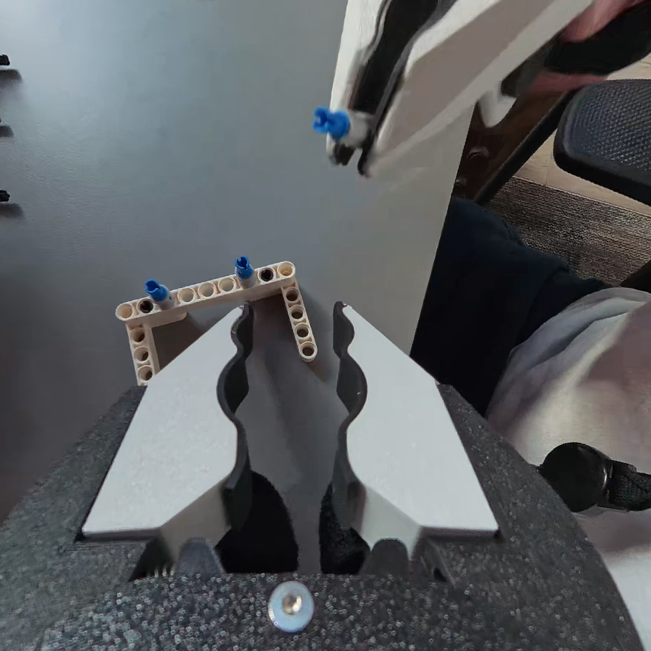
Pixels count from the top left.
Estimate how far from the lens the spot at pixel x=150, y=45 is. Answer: I'd estimate 189 mm.
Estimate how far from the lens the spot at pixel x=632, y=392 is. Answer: I'd estimate 185 mm.
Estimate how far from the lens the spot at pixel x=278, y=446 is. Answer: I'd estimate 145 mm.
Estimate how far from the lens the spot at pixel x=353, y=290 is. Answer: I'd estimate 166 mm.
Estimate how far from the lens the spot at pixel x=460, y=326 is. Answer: I'd estimate 324 mm.
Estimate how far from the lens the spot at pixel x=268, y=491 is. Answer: I'd estimate 140 mm.
